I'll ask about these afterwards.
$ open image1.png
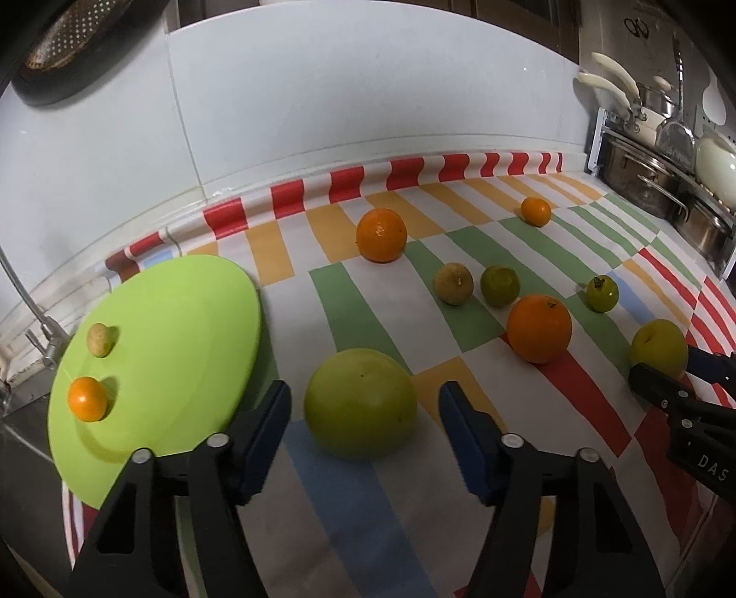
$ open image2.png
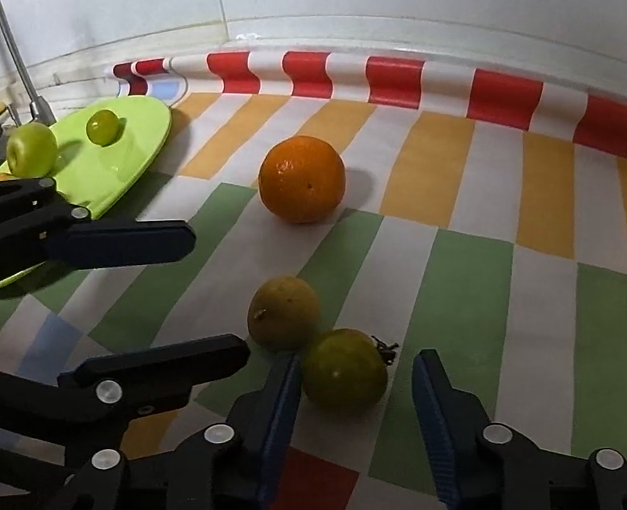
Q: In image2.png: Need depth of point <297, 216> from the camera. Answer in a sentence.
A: The distance between the lens and point <297, 216> is 0.179 meters.
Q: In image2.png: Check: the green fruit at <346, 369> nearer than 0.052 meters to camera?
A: Nope.
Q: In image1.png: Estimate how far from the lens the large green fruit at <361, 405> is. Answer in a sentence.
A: The distance between the lens and the large green fruit at <361, 405> is 0.098 meters.
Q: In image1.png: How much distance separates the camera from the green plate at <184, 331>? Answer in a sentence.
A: The camera is separated from the green plate at <184, 331> by 0.176 meters.
